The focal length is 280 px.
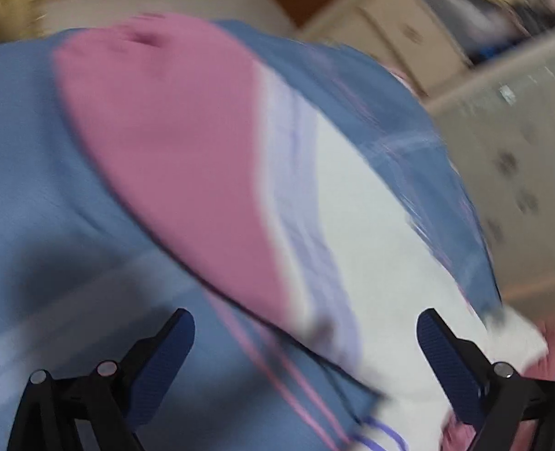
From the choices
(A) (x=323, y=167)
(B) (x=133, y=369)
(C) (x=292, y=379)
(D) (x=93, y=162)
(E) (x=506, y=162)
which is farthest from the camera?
(E) (x=506, y=162)

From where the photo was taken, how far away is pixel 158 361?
0.082m

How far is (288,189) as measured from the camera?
191 millimetres

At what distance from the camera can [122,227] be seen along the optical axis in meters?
0.136

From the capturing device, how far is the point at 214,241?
0.151 m

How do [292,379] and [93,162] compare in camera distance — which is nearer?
[93,162]

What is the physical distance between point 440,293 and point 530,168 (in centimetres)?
79.1

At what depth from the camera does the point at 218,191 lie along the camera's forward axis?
161 mm

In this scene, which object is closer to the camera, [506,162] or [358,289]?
[358,289]

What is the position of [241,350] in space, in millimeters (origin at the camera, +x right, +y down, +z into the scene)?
(-23, 74, 156)

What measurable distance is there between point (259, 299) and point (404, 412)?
0.598 feet

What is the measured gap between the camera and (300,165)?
0.669 feet

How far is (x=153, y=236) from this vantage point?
14.5 centimetres

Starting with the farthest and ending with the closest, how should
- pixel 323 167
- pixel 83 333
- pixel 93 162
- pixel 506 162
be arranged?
pixel 506 162, pixel 323 167, pixel 93 162, pixel 83 333

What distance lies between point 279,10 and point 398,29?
1.019m

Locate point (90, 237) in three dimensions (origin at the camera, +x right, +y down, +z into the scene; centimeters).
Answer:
(-9.6, 0.5, 12.2)

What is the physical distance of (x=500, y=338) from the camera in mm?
371

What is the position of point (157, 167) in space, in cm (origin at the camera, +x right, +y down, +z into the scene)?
(-6.6, -3.2, 14.2)

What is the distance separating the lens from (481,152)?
2.456 ft

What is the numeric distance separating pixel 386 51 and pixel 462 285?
87.2cm

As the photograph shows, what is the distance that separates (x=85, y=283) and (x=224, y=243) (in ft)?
0.259

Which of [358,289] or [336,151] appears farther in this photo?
[336,151]

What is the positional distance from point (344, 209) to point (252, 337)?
11.8 cm
